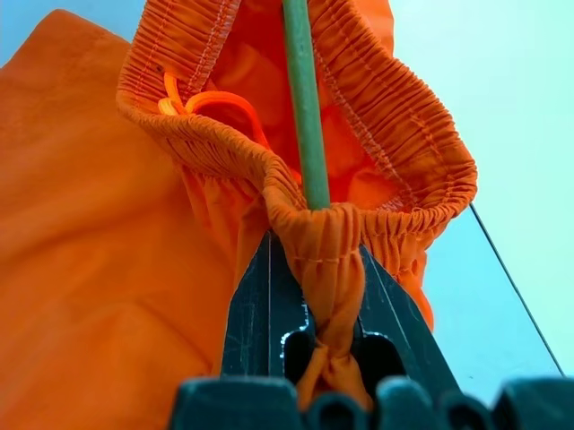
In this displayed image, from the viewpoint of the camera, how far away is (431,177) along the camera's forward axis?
0.382ft

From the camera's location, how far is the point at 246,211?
112 mm

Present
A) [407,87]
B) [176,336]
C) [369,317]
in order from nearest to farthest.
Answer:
1. [369,317]
2. [407,87]
3. [176,336]

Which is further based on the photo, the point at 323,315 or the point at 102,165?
the point at 102,165

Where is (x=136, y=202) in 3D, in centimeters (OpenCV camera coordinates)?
(-7.1, -0.5, 17.3)

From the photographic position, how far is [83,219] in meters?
0.165

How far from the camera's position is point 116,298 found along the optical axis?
16.0 cm

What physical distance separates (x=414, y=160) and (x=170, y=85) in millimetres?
86

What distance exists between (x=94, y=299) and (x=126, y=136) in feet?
0.270

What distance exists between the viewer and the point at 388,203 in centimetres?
12.4

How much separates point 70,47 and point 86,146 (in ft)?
0.178

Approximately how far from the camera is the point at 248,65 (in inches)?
5.39

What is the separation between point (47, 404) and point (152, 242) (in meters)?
0.077

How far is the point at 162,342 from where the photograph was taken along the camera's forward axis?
15.8 cm

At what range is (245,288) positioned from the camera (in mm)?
66

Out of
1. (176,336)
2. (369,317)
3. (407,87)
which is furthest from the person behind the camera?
(176,336)

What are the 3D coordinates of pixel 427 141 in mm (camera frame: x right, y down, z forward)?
(47, -23, 115)

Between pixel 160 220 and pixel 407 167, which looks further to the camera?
pixel 160 220

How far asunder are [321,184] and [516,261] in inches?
8.99

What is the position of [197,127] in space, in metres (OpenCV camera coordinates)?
(-0.023, -0.023, 0.095)

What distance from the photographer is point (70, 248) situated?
0.162 meters

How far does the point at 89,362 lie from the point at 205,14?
0.474ft
